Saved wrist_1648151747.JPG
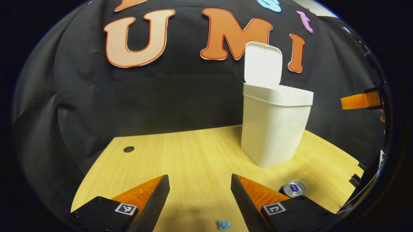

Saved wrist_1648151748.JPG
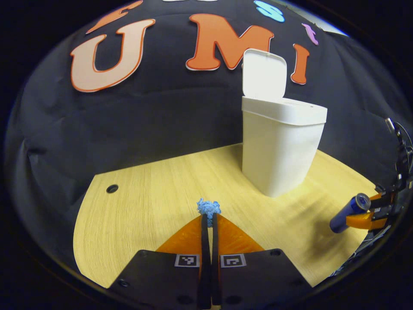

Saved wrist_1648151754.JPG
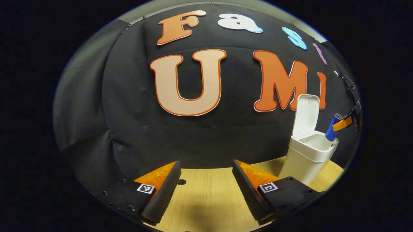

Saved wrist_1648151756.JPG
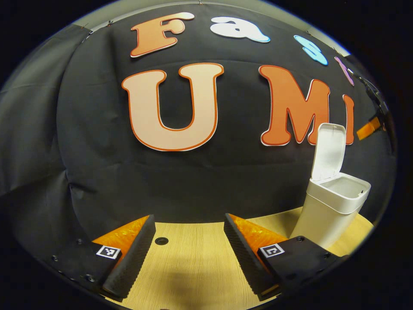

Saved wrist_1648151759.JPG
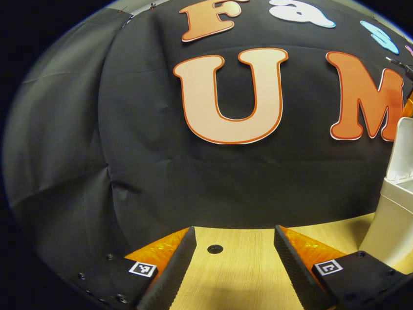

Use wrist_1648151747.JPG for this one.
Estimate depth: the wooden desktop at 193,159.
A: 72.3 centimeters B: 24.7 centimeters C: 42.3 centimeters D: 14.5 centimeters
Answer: C
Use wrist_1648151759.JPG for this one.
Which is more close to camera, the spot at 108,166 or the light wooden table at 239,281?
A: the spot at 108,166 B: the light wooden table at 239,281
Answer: B
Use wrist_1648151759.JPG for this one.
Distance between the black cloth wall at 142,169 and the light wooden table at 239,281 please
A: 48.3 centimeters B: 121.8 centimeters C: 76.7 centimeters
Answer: A
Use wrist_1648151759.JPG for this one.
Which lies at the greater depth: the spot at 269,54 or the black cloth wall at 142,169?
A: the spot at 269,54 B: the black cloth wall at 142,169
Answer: B
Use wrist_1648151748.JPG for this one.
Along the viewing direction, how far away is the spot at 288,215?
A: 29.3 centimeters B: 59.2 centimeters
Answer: A
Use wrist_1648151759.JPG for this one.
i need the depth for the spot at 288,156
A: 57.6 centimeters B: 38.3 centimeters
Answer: B
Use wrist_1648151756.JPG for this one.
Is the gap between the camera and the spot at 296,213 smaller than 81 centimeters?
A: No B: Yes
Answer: B
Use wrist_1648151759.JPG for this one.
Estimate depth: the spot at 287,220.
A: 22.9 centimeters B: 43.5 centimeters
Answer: B
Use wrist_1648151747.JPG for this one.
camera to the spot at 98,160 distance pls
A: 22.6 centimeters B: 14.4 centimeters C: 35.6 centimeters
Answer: C
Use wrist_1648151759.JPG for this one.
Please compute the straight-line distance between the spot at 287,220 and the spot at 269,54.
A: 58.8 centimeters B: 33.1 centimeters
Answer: A
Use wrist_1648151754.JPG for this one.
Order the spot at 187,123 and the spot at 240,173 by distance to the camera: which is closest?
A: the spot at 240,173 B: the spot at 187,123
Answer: A
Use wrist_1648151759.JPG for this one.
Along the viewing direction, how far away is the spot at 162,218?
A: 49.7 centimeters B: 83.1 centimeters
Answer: A
